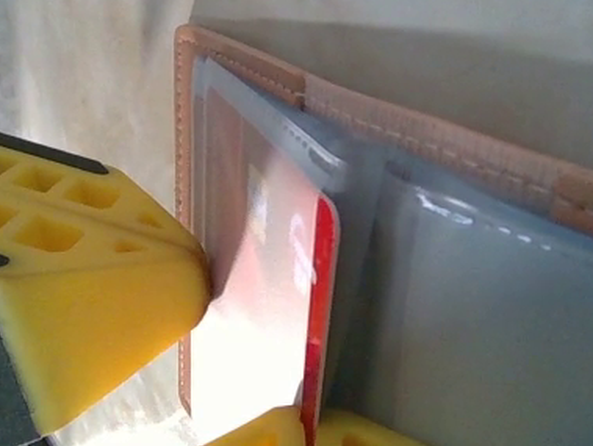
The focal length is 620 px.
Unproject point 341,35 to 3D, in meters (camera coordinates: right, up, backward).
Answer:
(0.007, 0.030, -0.097)

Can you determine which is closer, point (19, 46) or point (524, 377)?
point (524, 377)

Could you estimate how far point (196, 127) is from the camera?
0.13 metres

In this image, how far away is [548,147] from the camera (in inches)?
2.86

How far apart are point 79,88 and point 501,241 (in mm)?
169

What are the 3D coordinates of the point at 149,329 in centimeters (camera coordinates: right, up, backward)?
(-2.9, -2.1, -12.1)

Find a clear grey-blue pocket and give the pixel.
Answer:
(570,377)

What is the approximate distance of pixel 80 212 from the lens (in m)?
0.12

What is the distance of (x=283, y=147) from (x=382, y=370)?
3.8cm

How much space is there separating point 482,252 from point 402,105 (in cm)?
2.8

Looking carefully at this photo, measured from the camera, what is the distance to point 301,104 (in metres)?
0.10

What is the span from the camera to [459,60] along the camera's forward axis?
0.08 meters

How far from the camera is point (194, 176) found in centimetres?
13.6

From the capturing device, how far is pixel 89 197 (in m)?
0.13

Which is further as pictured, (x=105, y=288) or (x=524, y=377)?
(x=105, y=288)

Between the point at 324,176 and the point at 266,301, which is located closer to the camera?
the point at 324,176

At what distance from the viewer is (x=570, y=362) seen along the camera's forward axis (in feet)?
0.21
